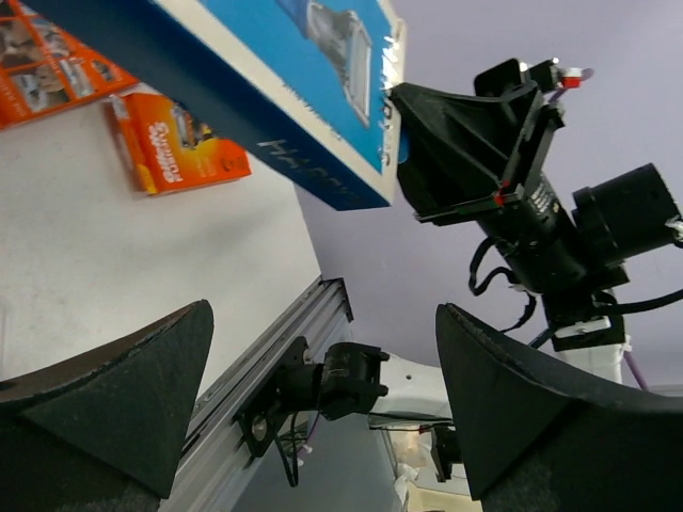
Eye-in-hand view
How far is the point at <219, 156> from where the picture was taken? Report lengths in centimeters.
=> It's roughly 51.7 cm from the lens.
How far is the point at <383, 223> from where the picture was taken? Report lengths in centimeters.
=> It's roughly 79.2 cm from the lens.
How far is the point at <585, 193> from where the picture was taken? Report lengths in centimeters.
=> It's roughly 29.6 cm from the lens.
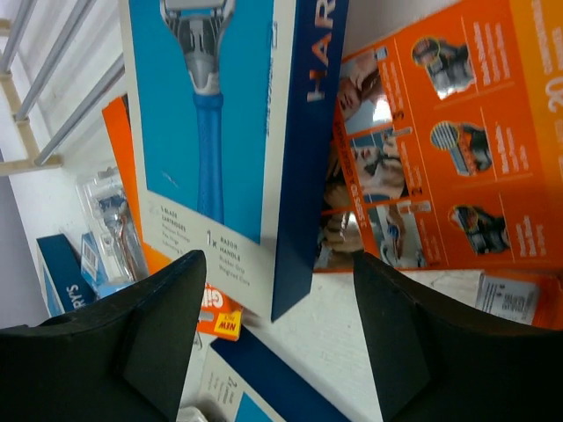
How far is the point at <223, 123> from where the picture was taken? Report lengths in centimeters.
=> It's roughly 15.1 cm from the lens.
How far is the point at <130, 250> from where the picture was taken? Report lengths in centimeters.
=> It's roughly 33.5 cm from the lens.
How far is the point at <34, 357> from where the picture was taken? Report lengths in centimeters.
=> It's roughly 5.0 cm from the lens.
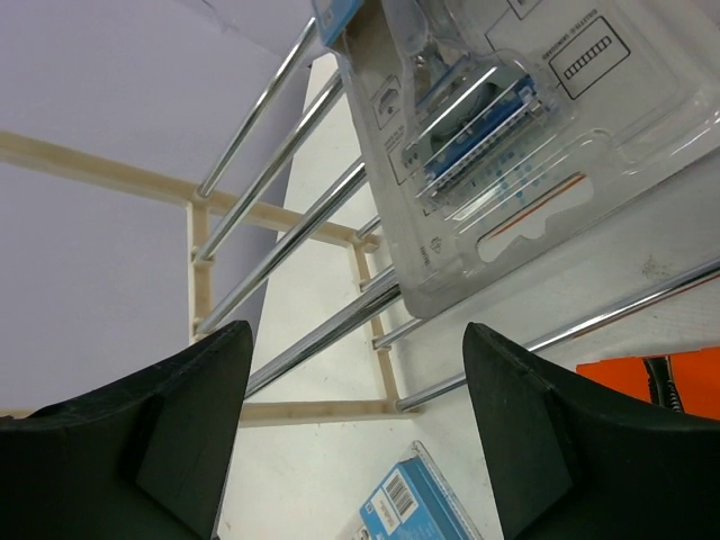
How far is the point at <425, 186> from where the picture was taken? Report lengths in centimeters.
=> It's roughly 15.0 cm from the lens.
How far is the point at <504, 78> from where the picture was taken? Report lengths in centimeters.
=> It's roughly 12.6 cm from the lens.
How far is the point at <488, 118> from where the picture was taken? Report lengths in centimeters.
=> It's roughly 12.9 cm from the lens.
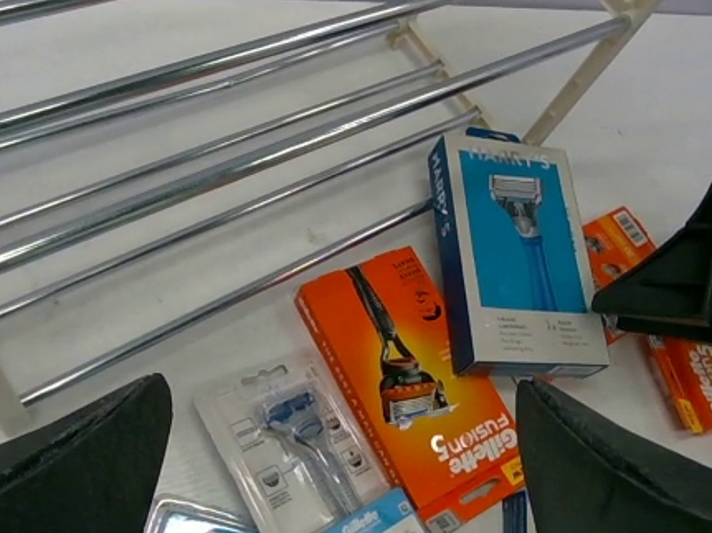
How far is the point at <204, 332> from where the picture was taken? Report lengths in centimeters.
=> It's roughly 45.2 cm from the lens.
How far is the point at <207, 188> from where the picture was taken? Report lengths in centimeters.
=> It's roughly 29.0 cm from the lens.
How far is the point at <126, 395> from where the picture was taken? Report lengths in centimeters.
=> It's roughly 12.4 cm from the lens.
